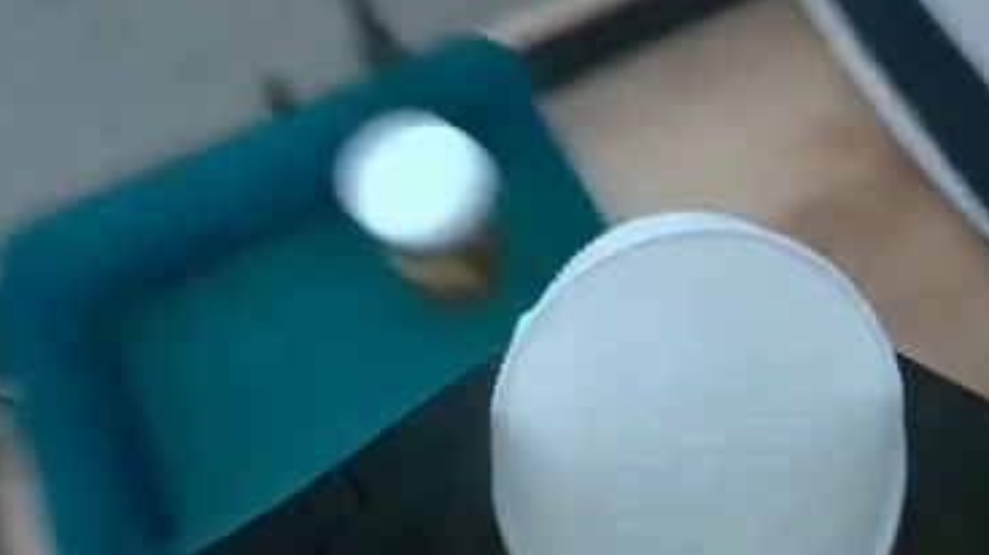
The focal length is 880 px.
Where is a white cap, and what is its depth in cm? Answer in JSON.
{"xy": [416, 173], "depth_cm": 28.3}
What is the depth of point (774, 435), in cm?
8.7
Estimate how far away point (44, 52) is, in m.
1.41
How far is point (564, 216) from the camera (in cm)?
34.7
